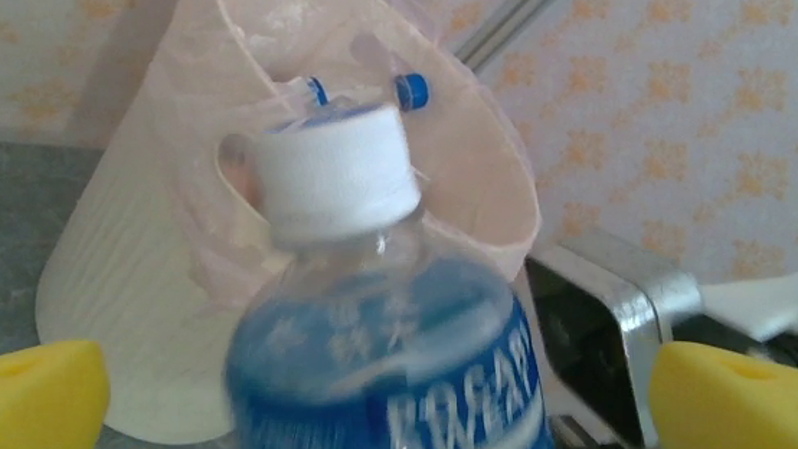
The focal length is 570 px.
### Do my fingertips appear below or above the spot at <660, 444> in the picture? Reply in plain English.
The fingertips appear above the spot at <660, 444> in the picture.

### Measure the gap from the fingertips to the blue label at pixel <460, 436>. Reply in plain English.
The straight-line distance between the gripper tips and the blue label at pixel <460, 436> is 37 mm.

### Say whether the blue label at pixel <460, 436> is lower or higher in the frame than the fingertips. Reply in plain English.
In the frame, the blue label at pixel <460, 436> appears lower than the fingertips.

